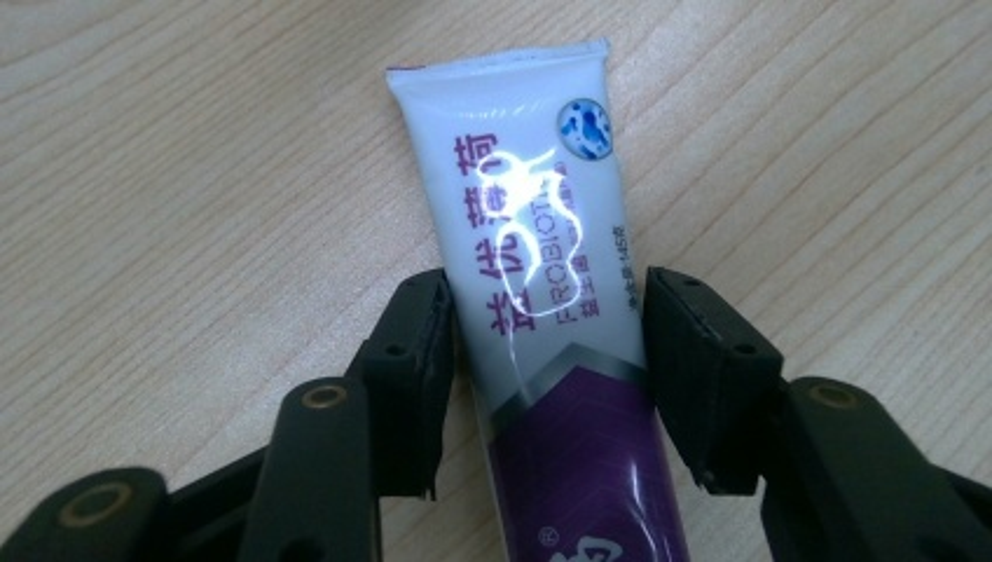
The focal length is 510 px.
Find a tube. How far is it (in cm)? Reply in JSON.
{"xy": [504, 111], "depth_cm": 9.9}
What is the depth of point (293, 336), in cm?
11.2
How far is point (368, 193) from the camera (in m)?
0.112
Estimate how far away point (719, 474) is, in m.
0.073
